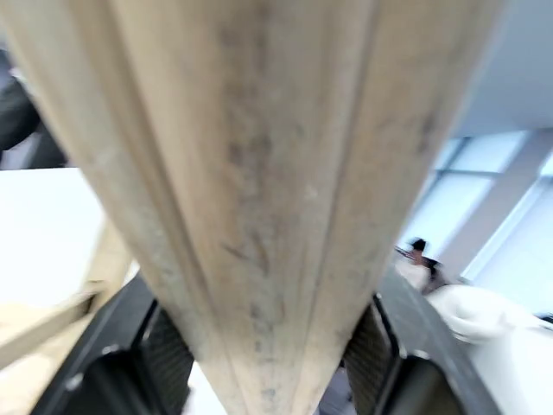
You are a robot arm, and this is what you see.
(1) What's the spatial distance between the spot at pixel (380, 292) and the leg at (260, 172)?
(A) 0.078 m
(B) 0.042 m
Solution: B
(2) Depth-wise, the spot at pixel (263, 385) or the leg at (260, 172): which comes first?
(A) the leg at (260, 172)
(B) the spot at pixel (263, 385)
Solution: A
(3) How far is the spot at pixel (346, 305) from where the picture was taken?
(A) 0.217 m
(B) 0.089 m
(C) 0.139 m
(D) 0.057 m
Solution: D
